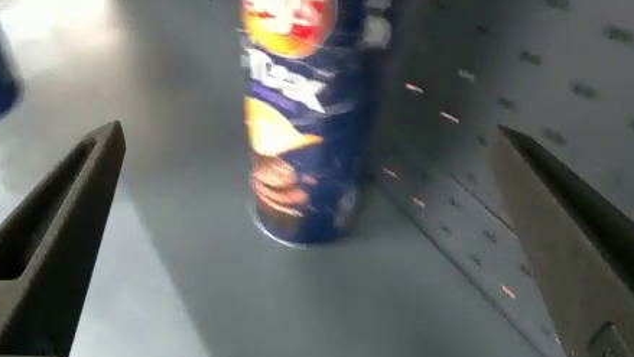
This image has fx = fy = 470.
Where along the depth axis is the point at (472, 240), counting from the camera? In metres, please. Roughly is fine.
0.28m
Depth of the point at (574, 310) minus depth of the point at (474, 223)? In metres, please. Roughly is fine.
-0.18m
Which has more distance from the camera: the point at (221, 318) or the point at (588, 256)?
the point at (221, 318)
